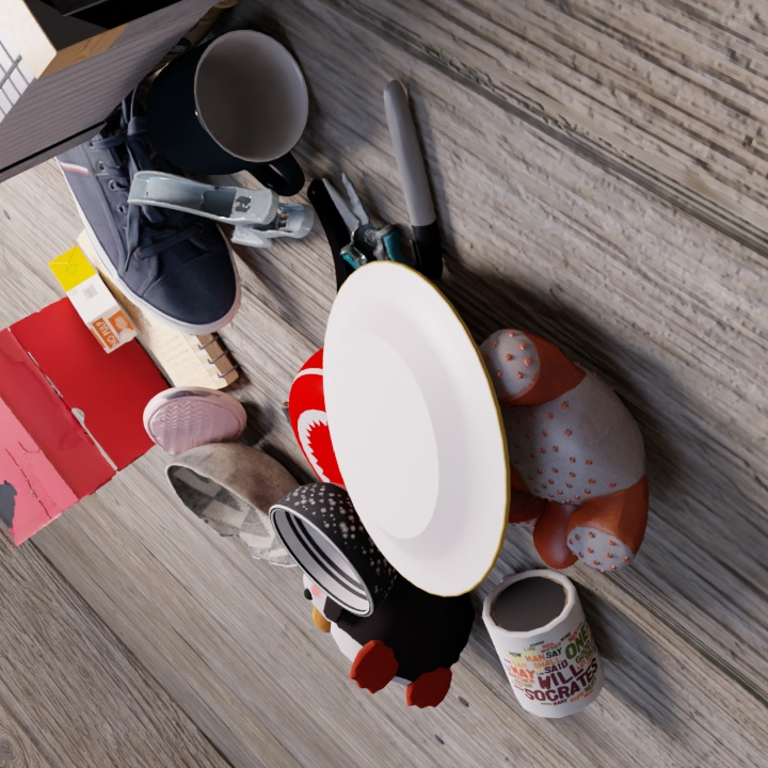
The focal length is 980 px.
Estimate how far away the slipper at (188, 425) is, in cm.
107.8
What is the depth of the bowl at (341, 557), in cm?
81.8
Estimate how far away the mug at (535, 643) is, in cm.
79.3
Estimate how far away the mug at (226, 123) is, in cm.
67.7
